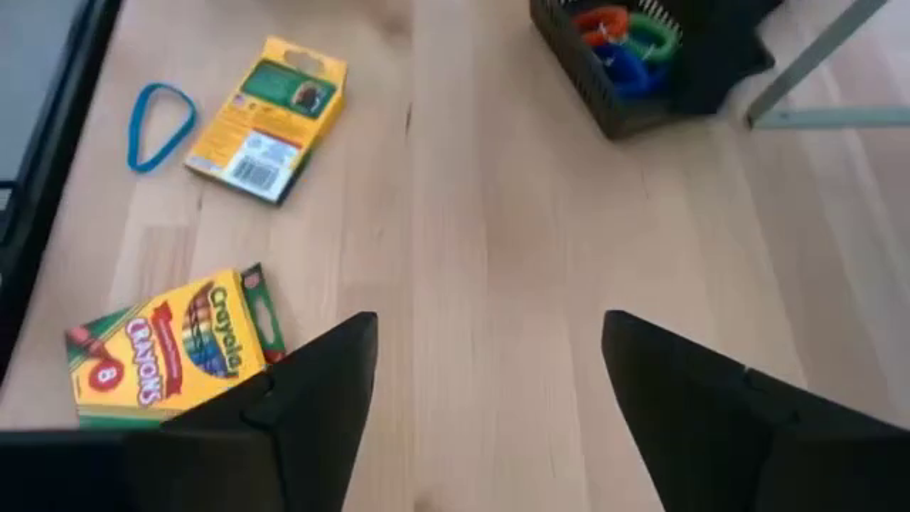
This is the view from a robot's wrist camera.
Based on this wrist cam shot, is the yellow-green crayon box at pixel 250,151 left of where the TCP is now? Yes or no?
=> yes
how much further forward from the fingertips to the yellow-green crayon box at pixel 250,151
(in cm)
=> The yellow-green crayon box at pixel 250,151 is 22 centimetres ahead.
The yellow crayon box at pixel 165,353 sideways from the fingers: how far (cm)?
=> Around 17 centimetres to the left.
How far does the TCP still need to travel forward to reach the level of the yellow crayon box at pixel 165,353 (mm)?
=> Still 126 millimetres.
